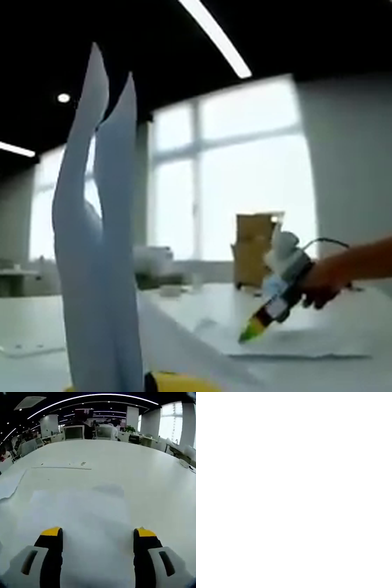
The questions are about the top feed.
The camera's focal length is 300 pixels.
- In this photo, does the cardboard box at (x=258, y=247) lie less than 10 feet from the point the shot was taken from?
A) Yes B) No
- A
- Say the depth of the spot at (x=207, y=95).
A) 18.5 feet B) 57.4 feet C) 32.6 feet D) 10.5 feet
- D
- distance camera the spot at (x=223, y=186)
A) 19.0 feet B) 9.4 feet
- B
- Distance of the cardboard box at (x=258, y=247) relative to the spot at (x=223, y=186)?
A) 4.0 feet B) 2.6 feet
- A
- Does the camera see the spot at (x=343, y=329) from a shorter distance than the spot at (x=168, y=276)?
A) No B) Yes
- B
